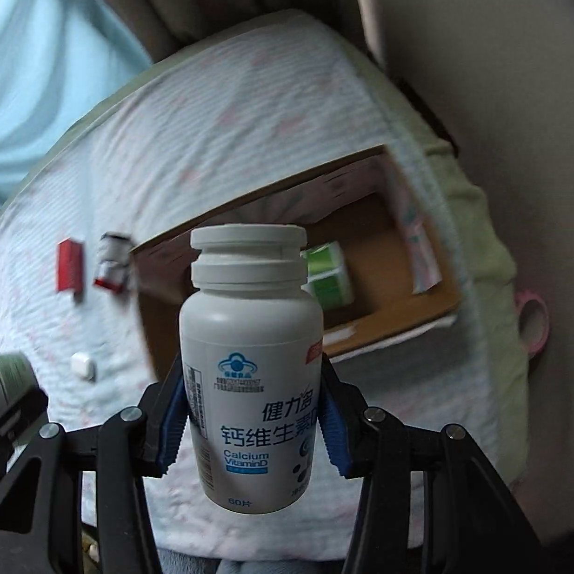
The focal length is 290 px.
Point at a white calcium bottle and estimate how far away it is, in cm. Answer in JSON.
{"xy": [250, 329], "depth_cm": 7.7}
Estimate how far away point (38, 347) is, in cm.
52.7
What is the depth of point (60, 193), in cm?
56.2
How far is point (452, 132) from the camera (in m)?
0.422
